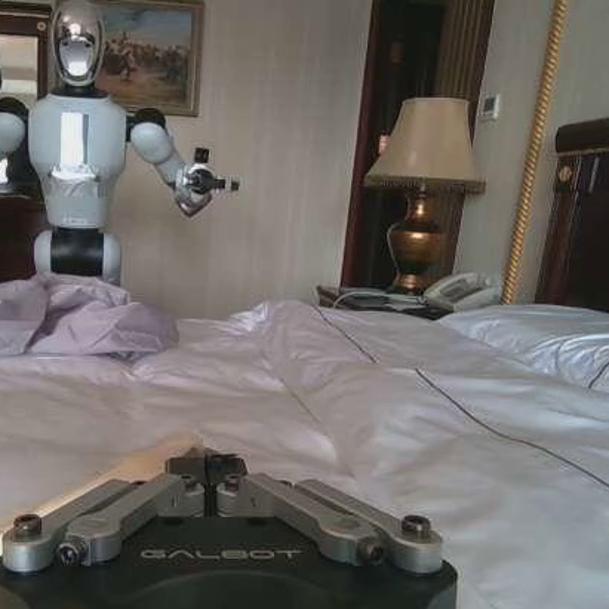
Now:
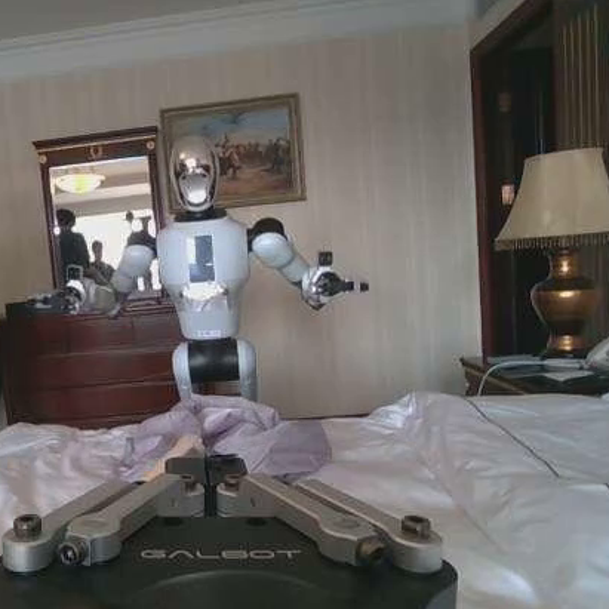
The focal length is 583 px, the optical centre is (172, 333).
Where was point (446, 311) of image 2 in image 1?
[313, 249]
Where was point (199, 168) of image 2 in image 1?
[83, 36]
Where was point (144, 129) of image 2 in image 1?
[36, 6]
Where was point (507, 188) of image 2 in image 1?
[384, 138]
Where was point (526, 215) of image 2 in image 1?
[396, 154]
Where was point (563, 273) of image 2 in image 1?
[418, 216]
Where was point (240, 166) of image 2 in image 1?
[135, 69]
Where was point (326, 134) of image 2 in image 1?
[226, 51]
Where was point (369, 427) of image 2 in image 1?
[221, 328]
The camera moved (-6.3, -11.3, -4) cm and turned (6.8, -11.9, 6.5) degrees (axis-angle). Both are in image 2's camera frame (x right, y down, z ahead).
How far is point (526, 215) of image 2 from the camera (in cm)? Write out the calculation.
Match in image 1: (396, 154)
Lens distortion: small
With the camera's turn undone = (396, 154) rotated by (-6.8, 11.9, -6.5) degrees = (518, 180)
Disparity in y = 180 - 215 = -35 px
Pixels from centre = 180 - 333 = -153 px
Depth = (focal length * move down - pixels from centre * move ahead) / disparity = (583 * (-11.3) - (-153) * (-4)) / (-35) = (-6587.9 - 612) / (-35) = -7199.9 / (-35) = 205.7 cm
